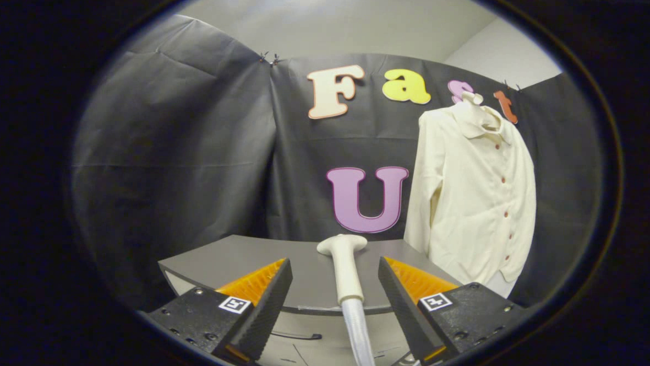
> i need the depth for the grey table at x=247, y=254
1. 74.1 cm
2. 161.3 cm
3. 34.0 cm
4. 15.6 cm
3
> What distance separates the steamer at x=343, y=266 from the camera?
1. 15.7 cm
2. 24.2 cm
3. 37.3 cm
2
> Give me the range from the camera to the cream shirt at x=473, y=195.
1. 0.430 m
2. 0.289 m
2
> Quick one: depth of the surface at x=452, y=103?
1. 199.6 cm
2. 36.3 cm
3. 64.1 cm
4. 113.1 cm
3
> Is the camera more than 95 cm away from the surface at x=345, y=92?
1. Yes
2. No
2
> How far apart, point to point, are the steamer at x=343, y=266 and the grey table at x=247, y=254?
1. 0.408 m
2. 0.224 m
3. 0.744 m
2
